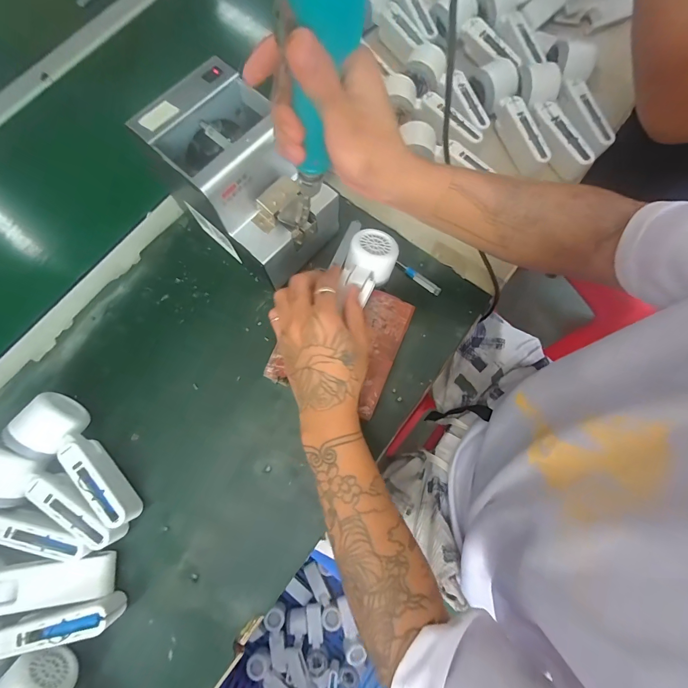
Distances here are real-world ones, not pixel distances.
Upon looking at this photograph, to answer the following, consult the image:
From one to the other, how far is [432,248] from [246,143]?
0.26 metres

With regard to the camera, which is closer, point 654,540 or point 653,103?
point 654,540

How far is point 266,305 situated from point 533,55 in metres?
0.52

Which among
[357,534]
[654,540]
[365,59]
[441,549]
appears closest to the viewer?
[654,540]

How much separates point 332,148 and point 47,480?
42.8 centimetres

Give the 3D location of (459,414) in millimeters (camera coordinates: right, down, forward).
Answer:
(194, 118, 578)

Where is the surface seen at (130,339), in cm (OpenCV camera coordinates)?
(-26.8, -0.5, 43.3)

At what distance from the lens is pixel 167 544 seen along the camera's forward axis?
1.251ft

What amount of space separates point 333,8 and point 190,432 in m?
0.41

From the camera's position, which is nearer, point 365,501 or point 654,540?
point 654,540

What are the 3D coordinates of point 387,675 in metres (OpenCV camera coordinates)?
(0.034, 0.257, 0.266)

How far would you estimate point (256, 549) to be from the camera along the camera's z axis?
379 millimetres

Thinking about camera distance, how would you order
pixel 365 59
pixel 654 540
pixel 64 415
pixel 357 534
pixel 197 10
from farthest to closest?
pixel 197 10 > pixel 64 415 > pixel 357 534 > pixel 365 59 > pixel 654 540

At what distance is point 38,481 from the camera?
0.36 metres

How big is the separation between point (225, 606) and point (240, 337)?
295 mm

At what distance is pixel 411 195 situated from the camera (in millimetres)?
293

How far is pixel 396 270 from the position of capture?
1.554ft

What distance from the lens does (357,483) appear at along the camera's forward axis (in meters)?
0.30

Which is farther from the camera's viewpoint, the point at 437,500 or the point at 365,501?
the point at 437,500

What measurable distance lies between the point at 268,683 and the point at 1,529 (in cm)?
94.3

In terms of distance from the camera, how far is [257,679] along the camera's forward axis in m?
0.92

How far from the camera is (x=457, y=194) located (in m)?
0.30

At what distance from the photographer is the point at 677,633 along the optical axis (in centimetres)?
17.1
